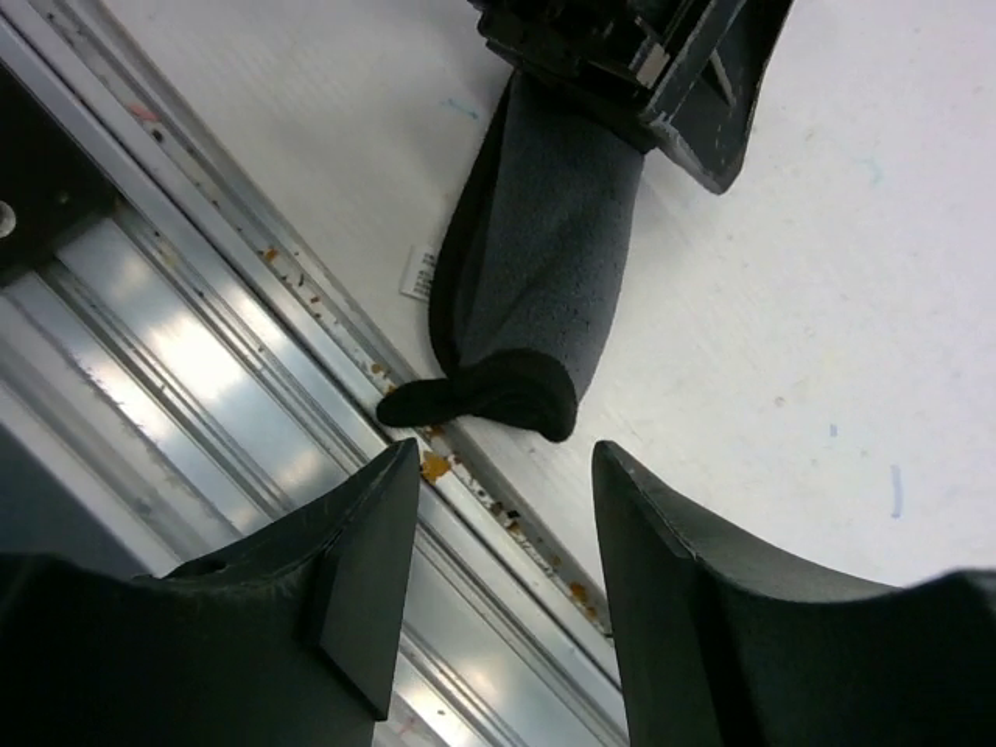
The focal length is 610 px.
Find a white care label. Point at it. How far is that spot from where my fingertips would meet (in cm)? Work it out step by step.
Where the fingertips would meet: pixel (504, 457), depth ≈ 14.9 cm
White care label: pixel (416, 284), depth ≈ 23.6 cm
Forward = object depth − fingertip depth = 23.6 − 14.9 = 8.7 cm
Right of the fingertips ≈ -3.5 cm
Down from the fingertips ≈ -5.6 cm
Straight-line distance = √(forward² + right² + down²) = √(8.7² + (-3.5)² + (-5.6)²) = 10.9 cm
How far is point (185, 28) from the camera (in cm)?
22.2
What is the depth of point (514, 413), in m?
0.220
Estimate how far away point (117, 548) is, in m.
0.207
